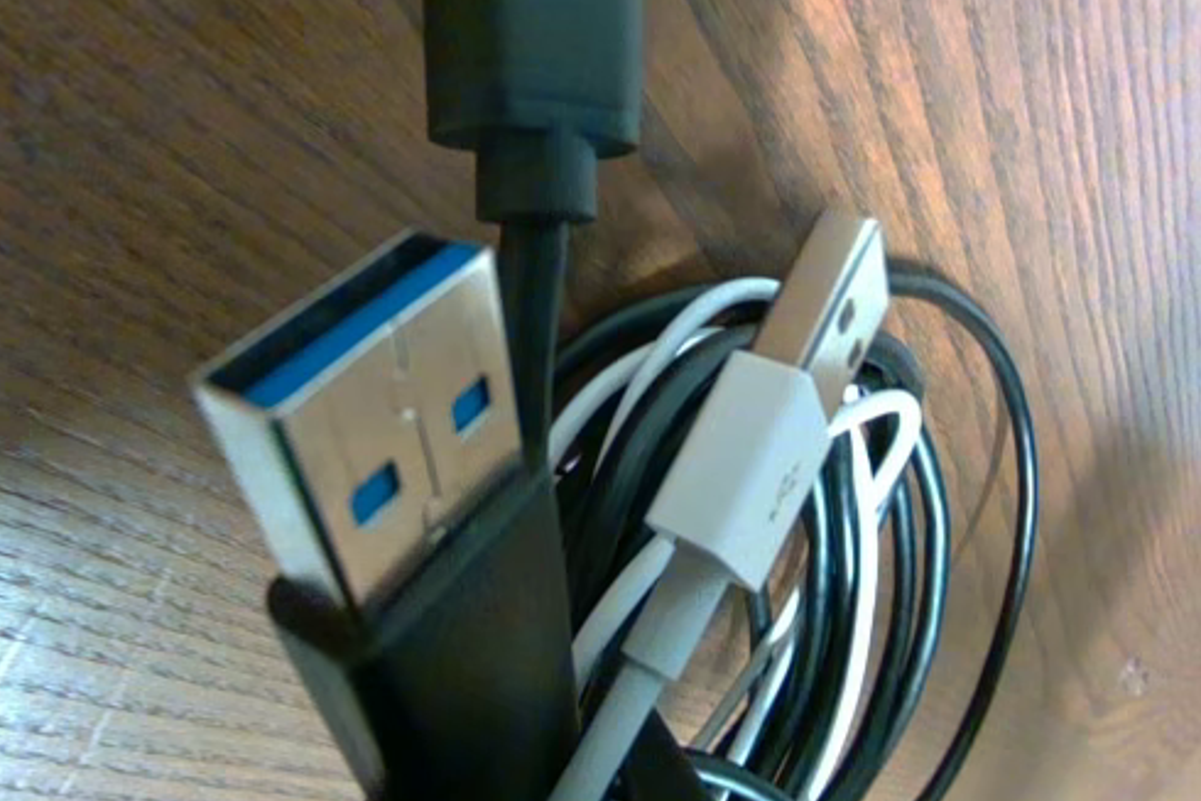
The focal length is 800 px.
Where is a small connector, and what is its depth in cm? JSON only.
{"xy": [356, 400], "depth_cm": 4.6}
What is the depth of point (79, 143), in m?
0.072
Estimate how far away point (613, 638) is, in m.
0.092
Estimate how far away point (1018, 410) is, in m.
0.195
